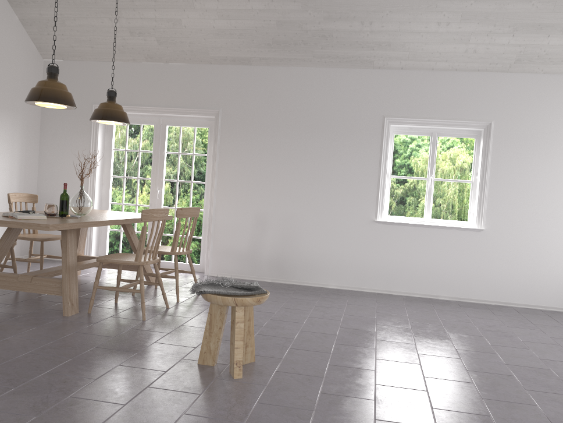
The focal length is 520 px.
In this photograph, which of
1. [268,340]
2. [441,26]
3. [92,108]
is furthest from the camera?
[92,108]

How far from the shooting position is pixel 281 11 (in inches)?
223

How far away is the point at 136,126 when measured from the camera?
689 centimetres

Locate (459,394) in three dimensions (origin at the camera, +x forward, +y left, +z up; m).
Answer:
(2.99, -1.04, -1.07)

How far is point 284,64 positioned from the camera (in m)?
6.26

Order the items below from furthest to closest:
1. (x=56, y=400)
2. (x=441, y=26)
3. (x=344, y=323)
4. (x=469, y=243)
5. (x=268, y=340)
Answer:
(x=469, y=243)
(x=441, y=26)
(x=344, y=323)
(x=268, y=340)
(x=56, y=400)

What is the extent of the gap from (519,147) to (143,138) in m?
4.65

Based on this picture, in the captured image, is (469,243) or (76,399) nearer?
(76,399)

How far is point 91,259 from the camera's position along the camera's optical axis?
5.72 metres

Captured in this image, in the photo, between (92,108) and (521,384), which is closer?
(521,384)

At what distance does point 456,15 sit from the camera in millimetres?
5339

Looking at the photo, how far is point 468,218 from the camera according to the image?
612 cm

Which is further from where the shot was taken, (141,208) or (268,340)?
(141,208)

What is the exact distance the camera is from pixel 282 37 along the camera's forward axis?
5.94m

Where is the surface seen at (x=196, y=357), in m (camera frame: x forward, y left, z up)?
(3.34, 0.55, -0.94)

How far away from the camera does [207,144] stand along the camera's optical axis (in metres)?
6.72

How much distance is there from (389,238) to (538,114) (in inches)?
84.9

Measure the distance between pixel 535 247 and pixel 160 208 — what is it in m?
4.18

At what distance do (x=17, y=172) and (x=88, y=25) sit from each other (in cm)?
203

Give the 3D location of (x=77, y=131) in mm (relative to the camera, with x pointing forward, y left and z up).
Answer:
(6814, 2678, 1043)

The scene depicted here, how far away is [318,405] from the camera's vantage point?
8.84 feet

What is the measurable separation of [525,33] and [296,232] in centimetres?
331

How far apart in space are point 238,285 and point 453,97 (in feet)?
12.9
